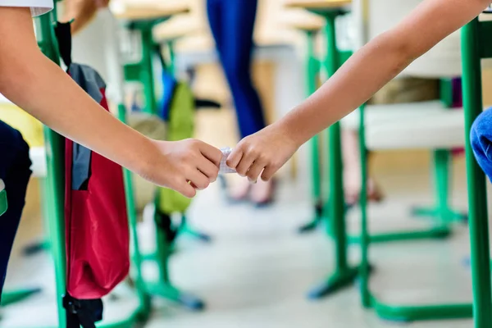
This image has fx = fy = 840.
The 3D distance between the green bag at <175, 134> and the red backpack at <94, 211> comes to 82 cm.
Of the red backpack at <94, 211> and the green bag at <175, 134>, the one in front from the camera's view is the red backpack.
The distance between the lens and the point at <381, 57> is 130 cm.
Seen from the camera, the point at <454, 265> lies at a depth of 228 cm.
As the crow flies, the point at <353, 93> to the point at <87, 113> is 41 cm.
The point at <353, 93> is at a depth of 131 cm.
